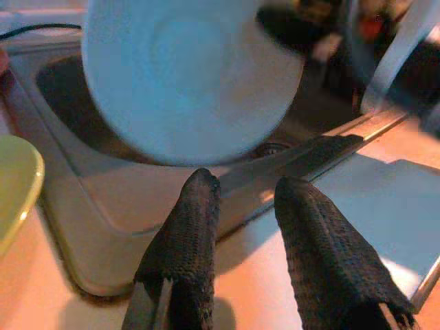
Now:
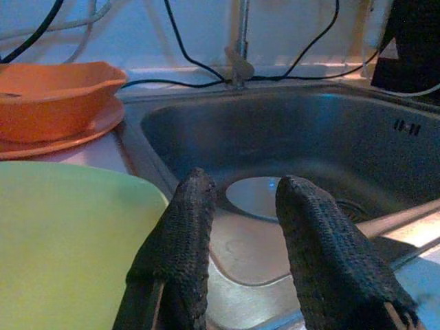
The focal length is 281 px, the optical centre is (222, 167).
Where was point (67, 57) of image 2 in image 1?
out of view
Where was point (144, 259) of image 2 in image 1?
on the gripper
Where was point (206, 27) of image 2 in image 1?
out of view
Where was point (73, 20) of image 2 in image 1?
out of view
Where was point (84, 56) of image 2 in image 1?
out of view
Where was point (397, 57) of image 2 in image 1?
out of view
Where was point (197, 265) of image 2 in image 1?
on the gripper
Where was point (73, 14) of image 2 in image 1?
out of view
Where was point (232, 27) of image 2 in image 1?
out of view
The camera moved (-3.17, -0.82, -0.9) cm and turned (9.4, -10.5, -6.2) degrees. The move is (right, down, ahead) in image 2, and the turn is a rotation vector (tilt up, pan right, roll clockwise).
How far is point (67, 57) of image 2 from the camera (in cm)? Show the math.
In image 1: out of view, so can't triangulate
Estimated depth ≈ 44.4 cm
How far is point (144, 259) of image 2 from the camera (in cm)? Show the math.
In image 1: it moves with the camera, so can't triangulate
Estimated depth ≈ 6.3 cm
